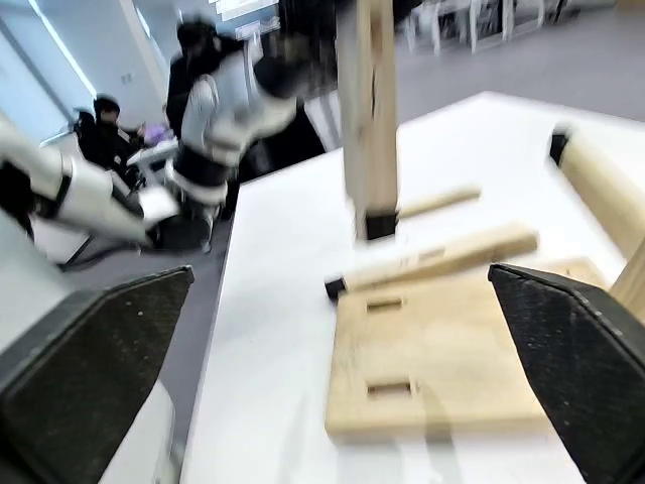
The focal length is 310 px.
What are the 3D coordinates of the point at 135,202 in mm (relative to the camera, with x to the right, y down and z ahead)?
(-226, -63, 350)

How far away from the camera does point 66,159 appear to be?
302mm

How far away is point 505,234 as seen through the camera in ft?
1.093

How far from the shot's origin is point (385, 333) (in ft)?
0.891

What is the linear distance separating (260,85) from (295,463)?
30.2 centimetres

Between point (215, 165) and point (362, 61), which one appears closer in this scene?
point (362, 61)

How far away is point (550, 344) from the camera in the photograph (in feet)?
0.233

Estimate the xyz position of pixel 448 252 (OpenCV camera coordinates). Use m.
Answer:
(0.128, -0.005, 0.339)

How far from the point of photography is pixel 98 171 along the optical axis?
32.8 centimetres

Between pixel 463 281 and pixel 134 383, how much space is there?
0.905 feet

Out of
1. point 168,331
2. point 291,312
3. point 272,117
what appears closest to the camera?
point 168,331

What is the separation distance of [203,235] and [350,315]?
0.220 metres

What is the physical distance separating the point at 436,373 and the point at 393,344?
4.2 cm

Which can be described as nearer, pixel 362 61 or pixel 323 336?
pixel 362 61

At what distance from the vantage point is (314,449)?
9.55 inches

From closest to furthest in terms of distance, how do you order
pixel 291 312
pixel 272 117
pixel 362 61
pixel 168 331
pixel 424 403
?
pixel 168 331 < pixel 362 61 < pixel 424 403 < pixel 272 117 < pixel 291 312

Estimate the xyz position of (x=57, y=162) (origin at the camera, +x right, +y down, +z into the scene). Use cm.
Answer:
(-26.4, -9.0, 29.2)

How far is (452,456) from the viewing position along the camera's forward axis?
21.0cm

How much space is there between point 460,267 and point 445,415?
0.174 m

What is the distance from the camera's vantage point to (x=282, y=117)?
0.913 ft

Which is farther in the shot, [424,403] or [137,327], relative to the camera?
[424,403]

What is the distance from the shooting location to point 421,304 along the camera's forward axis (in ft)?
0.933

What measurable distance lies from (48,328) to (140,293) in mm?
20
